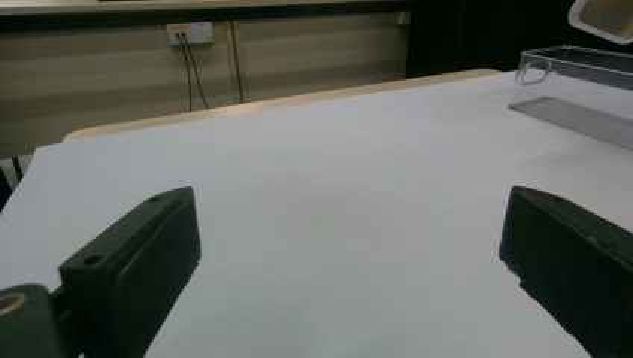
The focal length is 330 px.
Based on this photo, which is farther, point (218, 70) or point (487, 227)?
point (218, 70)

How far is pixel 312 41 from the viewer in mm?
1573

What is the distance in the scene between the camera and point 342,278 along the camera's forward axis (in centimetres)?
19.9

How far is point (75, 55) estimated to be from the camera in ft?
3.80

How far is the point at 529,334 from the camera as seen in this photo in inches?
6.57

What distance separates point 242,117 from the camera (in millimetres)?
414

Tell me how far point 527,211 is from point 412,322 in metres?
0.12

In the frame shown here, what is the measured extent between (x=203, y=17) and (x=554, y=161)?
1.33 metres

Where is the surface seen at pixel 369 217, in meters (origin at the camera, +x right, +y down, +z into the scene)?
(0.040, 0.029, 0.248)

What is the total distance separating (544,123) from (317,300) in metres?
0.38

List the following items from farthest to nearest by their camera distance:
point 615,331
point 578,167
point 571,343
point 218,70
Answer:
1. point 218,70
2. point 578,167
3. point 571,343
4. point 615,331

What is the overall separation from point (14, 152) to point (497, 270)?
1610mm

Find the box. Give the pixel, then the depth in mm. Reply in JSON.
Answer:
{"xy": [582, 93], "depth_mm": 359}

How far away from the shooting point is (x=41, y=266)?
210 millimetres

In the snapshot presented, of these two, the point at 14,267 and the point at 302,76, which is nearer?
the point at 14,267

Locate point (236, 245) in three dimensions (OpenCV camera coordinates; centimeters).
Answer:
(-5.6, 4.6, 22.4)

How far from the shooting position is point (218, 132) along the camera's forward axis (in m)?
0.38

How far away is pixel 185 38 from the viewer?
4.197 ft
